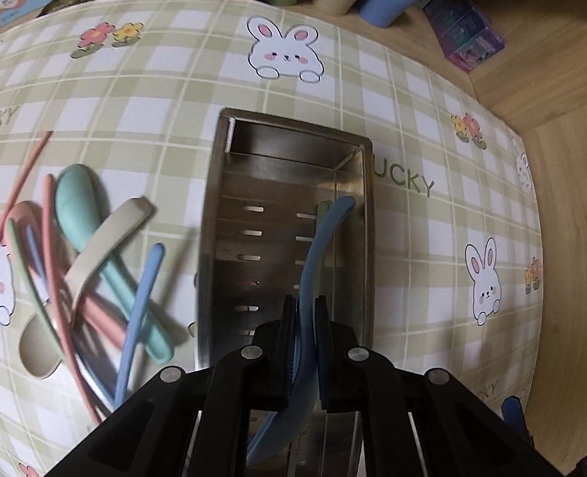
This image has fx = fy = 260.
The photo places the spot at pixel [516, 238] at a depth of 276 mm.
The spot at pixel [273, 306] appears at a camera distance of 165 mm.
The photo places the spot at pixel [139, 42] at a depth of 158 mm.
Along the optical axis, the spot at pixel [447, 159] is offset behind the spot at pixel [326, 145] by 82 mm.
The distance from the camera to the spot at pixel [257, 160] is 176 mm.
